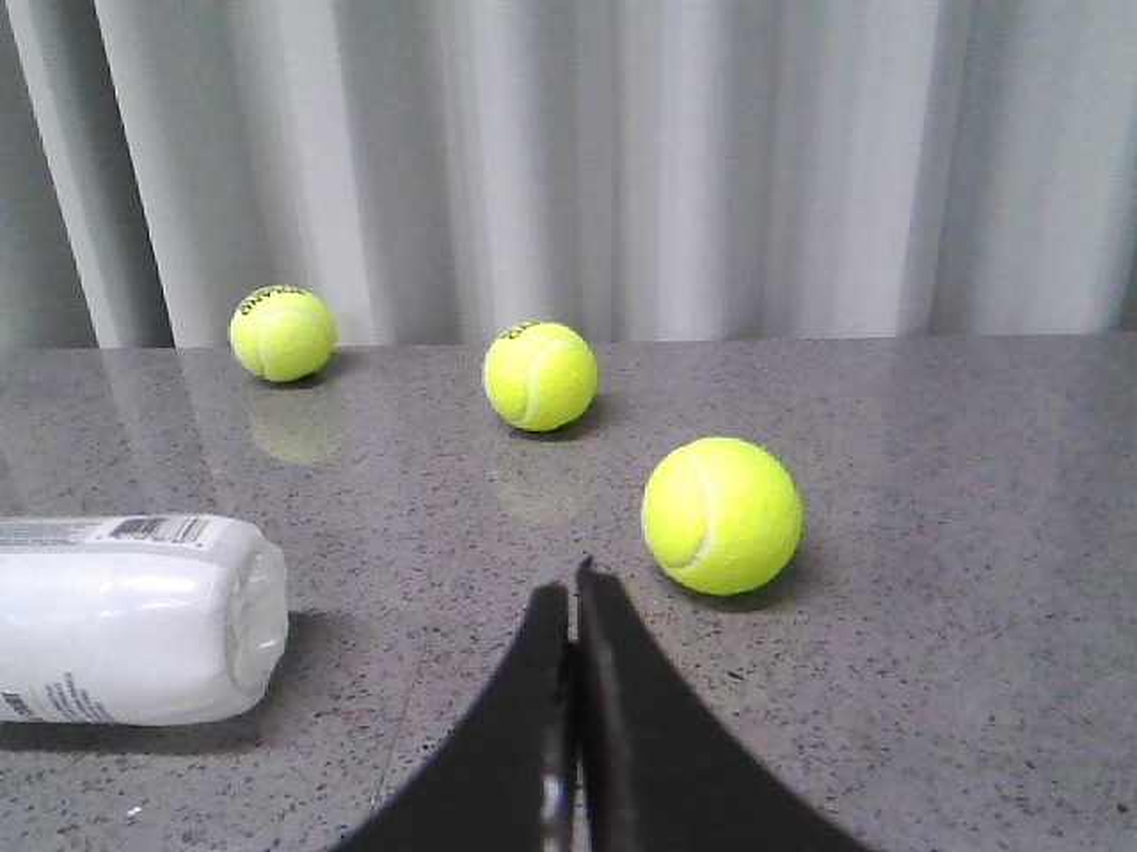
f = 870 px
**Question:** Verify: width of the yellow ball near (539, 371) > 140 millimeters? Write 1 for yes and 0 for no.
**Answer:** 0

